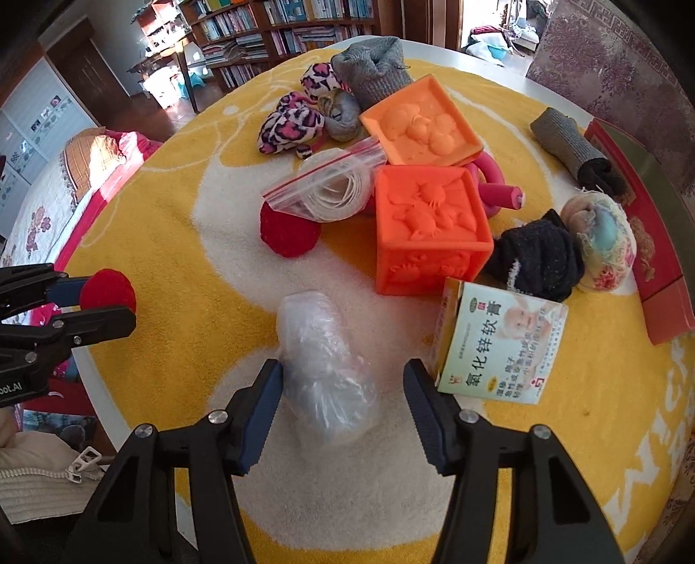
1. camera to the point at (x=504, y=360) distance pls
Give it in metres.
0.087
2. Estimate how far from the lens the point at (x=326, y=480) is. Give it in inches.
4.6
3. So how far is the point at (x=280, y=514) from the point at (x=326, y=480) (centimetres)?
3.7
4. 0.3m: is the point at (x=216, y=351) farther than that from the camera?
no
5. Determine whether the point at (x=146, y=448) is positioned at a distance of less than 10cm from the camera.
yes
